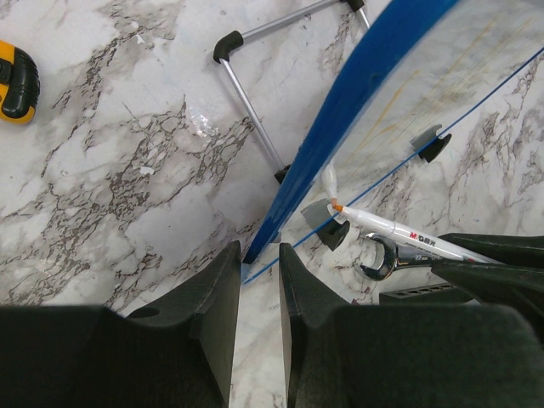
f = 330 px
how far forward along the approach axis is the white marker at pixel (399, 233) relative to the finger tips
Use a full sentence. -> Along where the gripper points, the separation between its tips and the white marker at pixel (399, 233) is 2.2 cm.
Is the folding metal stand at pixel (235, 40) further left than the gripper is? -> Yes.
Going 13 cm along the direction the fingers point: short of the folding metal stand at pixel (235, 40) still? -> Yes.
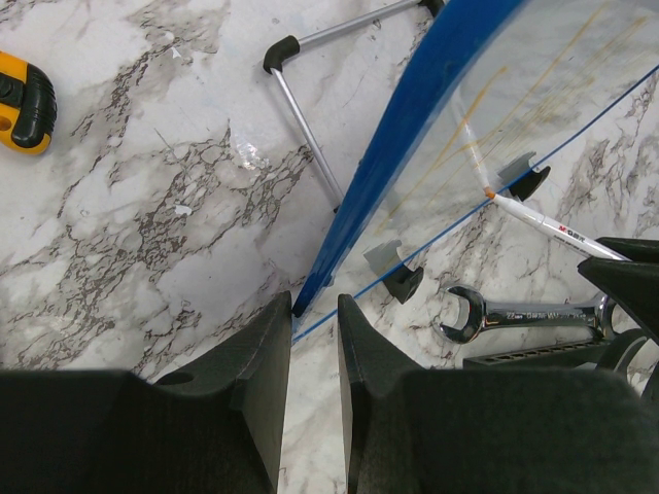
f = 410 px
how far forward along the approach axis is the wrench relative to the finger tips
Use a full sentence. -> Along where the gripper points, the separation between its tips and the wrench is 6.9 cm.
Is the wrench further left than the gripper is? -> No.
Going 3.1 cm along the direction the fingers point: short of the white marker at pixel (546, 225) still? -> Yes.
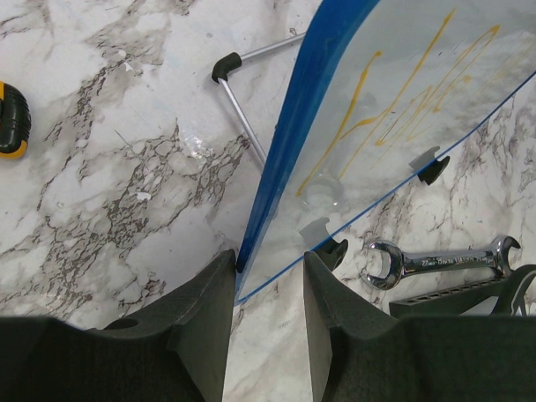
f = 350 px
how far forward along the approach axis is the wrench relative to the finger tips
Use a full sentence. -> Along where the gripper points, the separation between its tips and the wrench is 11.8 cm.
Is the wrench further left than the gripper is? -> No.
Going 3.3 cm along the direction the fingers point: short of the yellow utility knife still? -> Yes.
